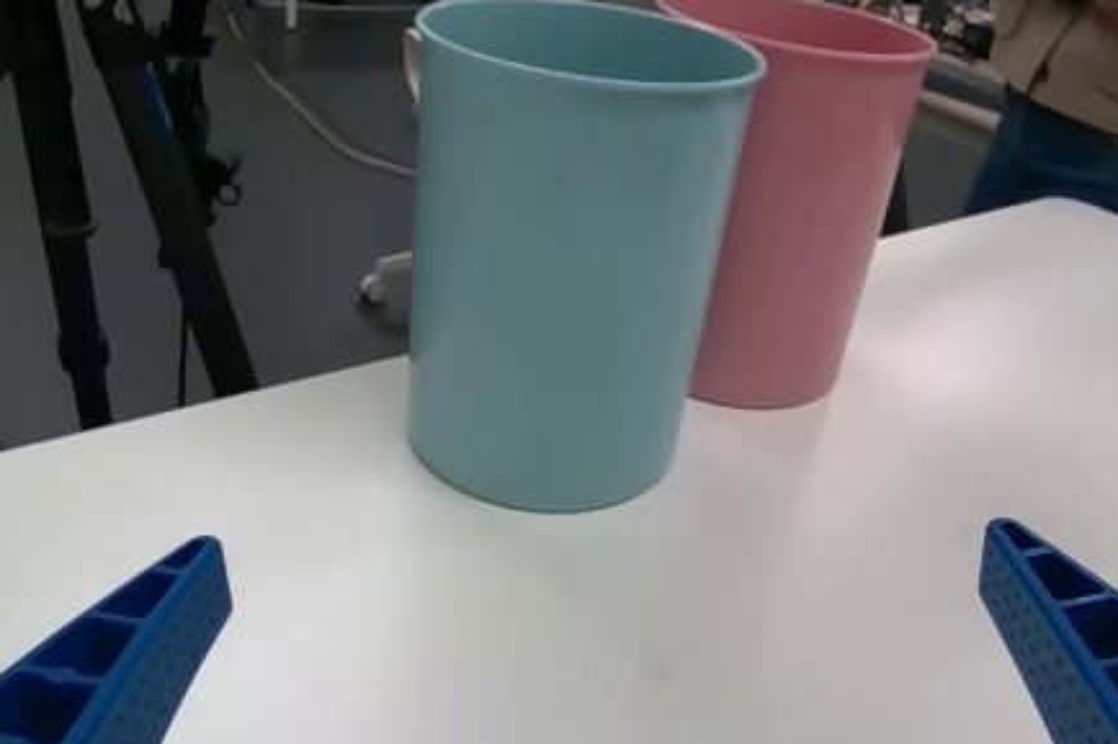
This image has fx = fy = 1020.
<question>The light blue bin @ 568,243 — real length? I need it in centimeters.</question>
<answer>24.5</answer>
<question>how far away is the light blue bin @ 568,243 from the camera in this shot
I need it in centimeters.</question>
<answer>39.5</answer>
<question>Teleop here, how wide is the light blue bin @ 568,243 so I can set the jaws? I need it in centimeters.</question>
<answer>12.8</answer>
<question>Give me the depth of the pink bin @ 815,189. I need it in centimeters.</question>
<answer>50.5</answer>
